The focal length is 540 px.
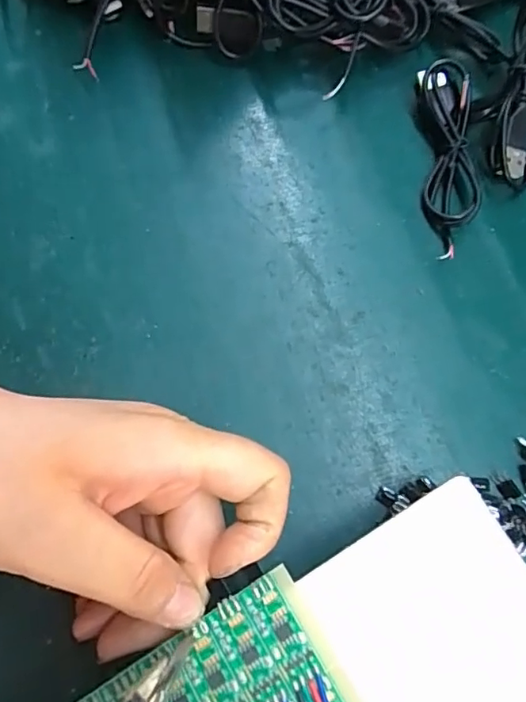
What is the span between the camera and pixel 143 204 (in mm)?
248

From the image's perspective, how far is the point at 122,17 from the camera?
0.891 feet

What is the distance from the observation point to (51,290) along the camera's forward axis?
23.6 cm

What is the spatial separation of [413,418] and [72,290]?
15.5cm

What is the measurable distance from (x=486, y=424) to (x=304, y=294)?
0.094 m

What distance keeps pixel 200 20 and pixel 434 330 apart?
0.184 metres

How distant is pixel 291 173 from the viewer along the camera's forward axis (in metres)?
0.254

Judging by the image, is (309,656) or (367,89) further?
(367,89)

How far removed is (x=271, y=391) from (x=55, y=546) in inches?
4.26

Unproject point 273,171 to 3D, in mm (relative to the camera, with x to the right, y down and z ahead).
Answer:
(5, -85, 254)

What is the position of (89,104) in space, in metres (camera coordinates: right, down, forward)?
(-0.084, -0.119, 0.260)

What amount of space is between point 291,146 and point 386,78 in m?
0.064

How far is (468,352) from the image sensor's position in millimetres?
233

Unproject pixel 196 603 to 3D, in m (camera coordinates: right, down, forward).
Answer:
(-0.020, 0.077, 0.169)

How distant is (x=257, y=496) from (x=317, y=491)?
53 mm

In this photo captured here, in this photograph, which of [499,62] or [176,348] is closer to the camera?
[176,348]

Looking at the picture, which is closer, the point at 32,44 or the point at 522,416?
the point at 522,416

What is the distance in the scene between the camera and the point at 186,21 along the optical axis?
26.1cm

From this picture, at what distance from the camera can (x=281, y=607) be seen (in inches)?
6.84

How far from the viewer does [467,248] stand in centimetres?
24.5

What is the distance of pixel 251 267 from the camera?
241 millimetres

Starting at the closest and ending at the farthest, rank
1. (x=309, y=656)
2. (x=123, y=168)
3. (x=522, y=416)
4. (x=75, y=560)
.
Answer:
(x=75, y=560), (x=309, y=656), (x=522, y=416), (x=123, y=168)

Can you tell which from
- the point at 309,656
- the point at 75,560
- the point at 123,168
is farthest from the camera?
the point at 123,168
